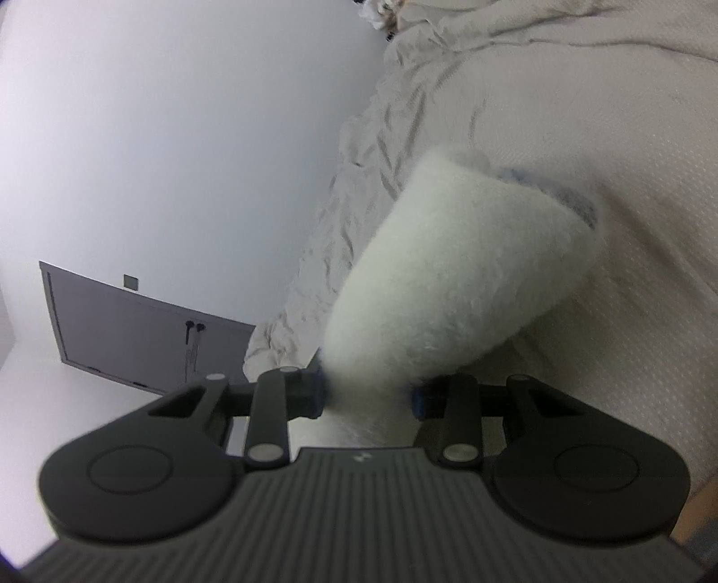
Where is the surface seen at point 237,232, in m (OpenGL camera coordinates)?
(-0.553, 0.210, -1.349)

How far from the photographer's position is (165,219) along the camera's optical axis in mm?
1242

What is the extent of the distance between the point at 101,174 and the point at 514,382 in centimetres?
158.6

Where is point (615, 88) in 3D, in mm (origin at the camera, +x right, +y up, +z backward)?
(190, 147, -168)

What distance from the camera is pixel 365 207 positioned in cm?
60.2

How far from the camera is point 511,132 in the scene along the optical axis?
30.8 cm

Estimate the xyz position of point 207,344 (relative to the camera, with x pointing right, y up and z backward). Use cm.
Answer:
(-89.1, -35.7, -170.4)

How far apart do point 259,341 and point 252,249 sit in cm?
48.5

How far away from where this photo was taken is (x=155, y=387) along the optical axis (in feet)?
5.943

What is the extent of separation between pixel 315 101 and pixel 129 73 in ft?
2.533

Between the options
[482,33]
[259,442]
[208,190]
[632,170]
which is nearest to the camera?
[259,442]

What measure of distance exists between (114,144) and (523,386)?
1.522m

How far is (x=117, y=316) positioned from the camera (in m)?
1.464

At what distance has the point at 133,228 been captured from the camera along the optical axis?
1.226 metres

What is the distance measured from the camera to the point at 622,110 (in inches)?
6.46

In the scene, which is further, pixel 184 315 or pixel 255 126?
pixel 184 315

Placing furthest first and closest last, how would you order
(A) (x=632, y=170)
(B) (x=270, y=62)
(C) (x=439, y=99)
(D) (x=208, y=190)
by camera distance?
1. (D) (x=208, y=190)
2. (B) (x=270, y=62)
3. (C) (x=439, y=99)
4. (A) (x=632, y=170)

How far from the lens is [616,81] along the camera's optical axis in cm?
16.6

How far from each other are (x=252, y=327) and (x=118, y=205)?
3.011ft

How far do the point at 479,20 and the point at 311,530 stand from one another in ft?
1.726

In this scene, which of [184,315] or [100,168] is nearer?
[100,168]

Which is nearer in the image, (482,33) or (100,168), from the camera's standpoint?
(482,33)

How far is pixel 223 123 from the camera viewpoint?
1.082 m
